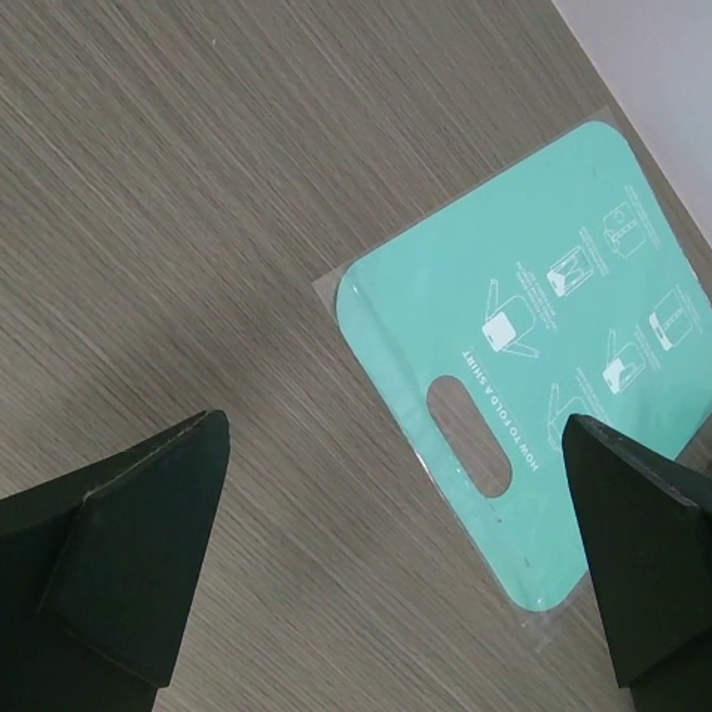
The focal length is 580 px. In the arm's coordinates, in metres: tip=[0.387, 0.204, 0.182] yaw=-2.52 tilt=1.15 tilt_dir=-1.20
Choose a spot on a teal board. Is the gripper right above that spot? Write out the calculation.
Teal board: pixel (550, 446)
Where the gripper would land: (240, 451)
Error right in the picture ≈ 0.203 m
Error up in the picture ≈ 0.010 m
Picture right, in the arm's axes = (cos(yaw), sin(yaw)) = (cos(-2.52), sin(-2.52)) = (-0.813, -0.582)
Picture up, in the arm's axes = (-sin(yaw), cos(yaw)) = (0.582, -0.813)
Move = error right × picture right + error up × picture up = 0.203 × (-0.813, -0.582) + 0.010 × (0.582, -0.813) = (-0.159, -0.126) m
Target = tip + move = (0.387, 0.204) + (-0.159, -0.126) = (0.228, 0.078) m
Distance to move = √((-0.159)² + (-0.126)²) = 0.203 m
Lined up (within 0.02 m)? 0.203 ≥ 0.02, so no
